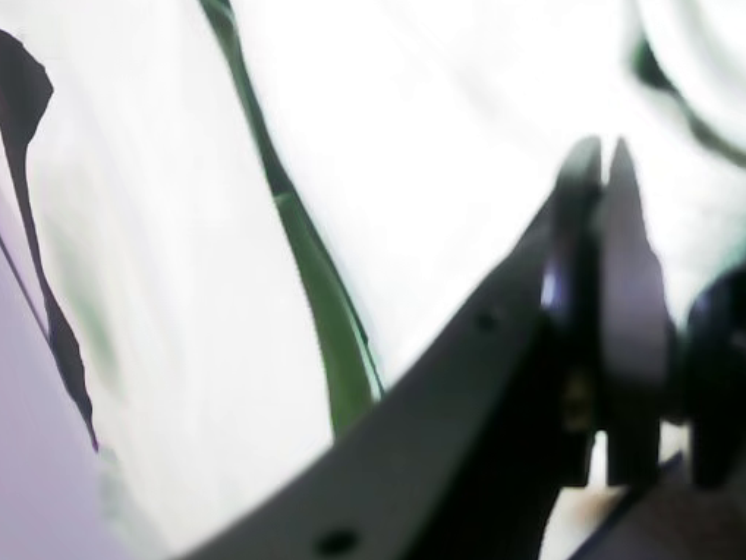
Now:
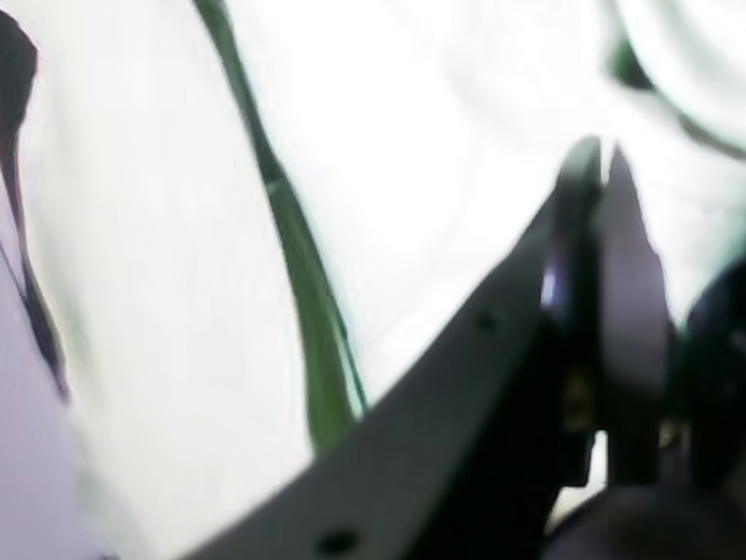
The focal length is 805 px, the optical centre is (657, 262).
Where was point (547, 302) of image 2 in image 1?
on the gripper
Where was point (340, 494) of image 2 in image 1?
on the gripper
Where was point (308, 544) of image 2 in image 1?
on the gripper
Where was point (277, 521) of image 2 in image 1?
on the gripper
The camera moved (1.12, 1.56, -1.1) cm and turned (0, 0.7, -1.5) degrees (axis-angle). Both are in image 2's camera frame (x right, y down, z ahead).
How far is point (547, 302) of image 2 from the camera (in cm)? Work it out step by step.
Match in image 1: it moves with the camera, so can't triangulate
Depth ≈ 8.6 cm
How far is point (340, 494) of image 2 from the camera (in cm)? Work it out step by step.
Match in image 1: it moves with the camera, so can't triangulate
Depth ≈ 6.2 cm
